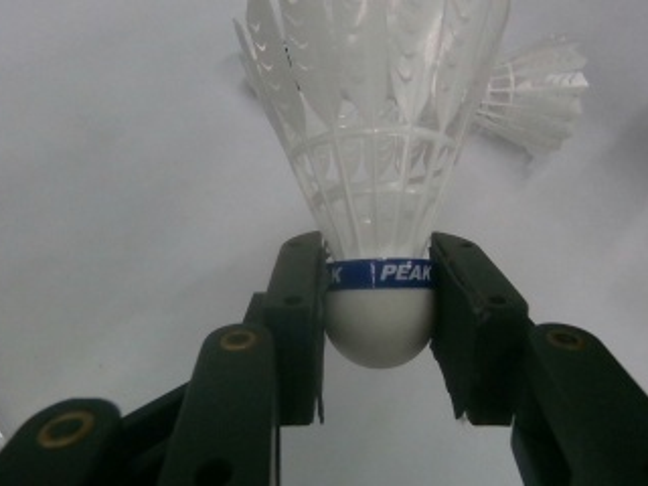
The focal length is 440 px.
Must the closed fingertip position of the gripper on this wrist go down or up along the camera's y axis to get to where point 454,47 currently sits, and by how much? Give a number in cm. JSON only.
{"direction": "up", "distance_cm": 4.3}

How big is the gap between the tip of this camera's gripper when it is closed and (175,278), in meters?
0.101

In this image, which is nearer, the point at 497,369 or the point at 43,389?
the point at 497,369

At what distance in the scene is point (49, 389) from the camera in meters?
0.157

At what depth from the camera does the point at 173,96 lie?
8.20 inches

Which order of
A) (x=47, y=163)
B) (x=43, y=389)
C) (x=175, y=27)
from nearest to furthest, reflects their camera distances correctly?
(x=43, y=389) < (x=47, y=163) < (x=175, y=27)

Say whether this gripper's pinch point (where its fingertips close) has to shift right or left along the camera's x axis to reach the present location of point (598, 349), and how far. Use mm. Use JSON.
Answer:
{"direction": "right", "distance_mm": 30}

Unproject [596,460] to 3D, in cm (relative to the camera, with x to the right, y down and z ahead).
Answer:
(3.1, 2.5, 4.9)

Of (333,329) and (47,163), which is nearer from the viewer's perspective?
(333,329)

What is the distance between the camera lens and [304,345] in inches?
2.96

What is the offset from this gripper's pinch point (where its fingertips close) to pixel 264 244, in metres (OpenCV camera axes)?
(-0.039, -0.007, 0.085)

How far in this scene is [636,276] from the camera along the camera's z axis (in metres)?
0.258

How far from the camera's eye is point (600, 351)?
0.067m

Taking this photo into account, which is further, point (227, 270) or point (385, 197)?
point (227, 270)

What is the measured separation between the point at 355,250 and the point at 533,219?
196 millimetres

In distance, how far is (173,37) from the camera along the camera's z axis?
21.8cm

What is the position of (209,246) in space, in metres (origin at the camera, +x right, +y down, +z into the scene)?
(-0.049, 0.001, 0.191)

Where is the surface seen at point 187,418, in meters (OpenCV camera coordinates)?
(-0.017, 0.022, 0.055)

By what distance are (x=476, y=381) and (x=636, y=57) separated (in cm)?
37.0

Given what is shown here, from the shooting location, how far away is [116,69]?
0.670 feet

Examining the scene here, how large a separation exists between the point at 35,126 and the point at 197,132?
0.065 m

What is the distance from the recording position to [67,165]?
0.184 meters

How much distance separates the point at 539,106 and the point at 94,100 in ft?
0.704

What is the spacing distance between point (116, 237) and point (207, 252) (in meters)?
0.036

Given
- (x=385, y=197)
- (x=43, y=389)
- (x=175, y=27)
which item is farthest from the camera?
(x=175, y=27)

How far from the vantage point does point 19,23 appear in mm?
198
